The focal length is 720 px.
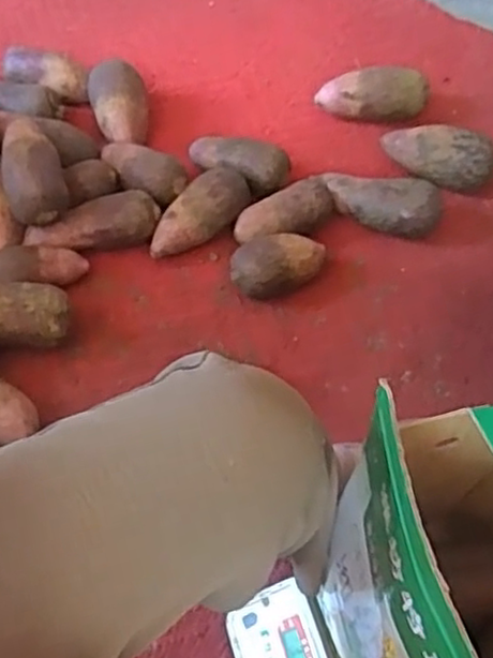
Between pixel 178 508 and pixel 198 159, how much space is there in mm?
755

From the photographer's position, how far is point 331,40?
3.996 ft

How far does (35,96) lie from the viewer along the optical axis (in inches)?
41.04

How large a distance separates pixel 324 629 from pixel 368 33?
96.4cm

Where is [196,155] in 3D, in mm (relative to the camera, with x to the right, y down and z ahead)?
(-70, -242, 1020)

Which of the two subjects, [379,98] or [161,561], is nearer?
[161,561]

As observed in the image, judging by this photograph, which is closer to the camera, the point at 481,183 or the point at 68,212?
the point at 68,212

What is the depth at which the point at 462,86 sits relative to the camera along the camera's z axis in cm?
115.1

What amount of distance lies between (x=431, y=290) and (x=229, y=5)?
642 millimetres

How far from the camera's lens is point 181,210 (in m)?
0.933

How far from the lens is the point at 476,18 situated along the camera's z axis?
1.214 meters

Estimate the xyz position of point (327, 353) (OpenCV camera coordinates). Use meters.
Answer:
(0.101, 0.030, 0.904)

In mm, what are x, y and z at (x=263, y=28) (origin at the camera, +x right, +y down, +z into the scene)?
(27, -504, 1232)

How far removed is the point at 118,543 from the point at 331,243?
2.341ft

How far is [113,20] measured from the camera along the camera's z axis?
1.207 m

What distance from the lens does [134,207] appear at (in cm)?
92.8

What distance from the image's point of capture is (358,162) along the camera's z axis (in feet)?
3.479

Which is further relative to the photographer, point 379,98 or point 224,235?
point 379,98

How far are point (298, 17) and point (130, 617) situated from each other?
113.0cm

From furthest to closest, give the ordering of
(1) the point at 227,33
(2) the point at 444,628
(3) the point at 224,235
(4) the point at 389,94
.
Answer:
(1) the point at 227,33 > (4) the point at 389,94 > (3) the point at 224,235 > (2) the point at 444,628

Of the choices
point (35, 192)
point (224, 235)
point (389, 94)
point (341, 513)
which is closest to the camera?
point (341, 513)

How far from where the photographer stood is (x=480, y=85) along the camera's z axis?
115.3 cm

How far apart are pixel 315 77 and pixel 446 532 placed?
2.578 ft
